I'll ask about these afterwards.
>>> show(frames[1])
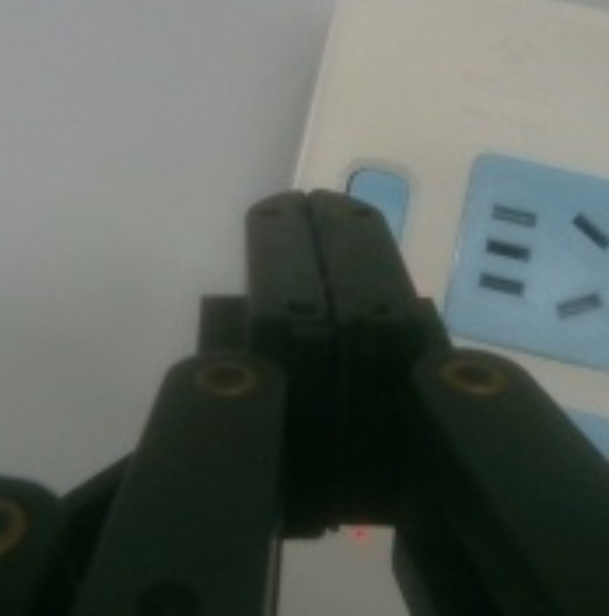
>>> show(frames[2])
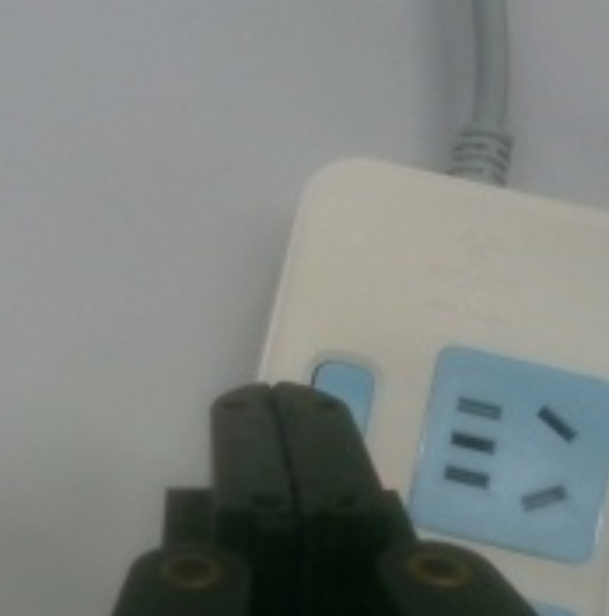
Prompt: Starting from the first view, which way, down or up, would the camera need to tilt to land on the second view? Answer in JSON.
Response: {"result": "up"}

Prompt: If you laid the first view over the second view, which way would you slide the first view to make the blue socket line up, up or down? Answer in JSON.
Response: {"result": "down"}

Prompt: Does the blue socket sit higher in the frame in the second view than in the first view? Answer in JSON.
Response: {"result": "no"}

